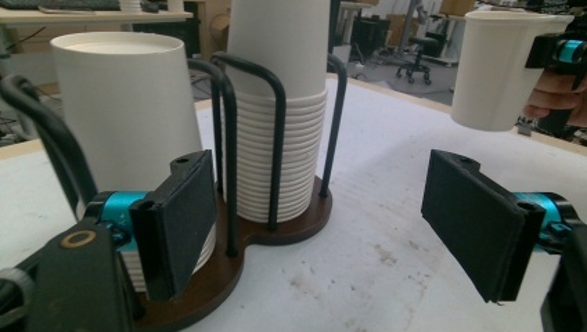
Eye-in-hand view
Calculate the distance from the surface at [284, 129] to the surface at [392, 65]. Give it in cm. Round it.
388 centimeters
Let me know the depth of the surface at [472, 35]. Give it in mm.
246 millimeters
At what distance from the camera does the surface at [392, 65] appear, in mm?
3678 millimeters
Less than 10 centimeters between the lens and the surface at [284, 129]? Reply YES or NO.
NO
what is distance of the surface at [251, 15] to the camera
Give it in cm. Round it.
17 centimeters
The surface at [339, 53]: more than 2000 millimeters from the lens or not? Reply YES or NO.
YES
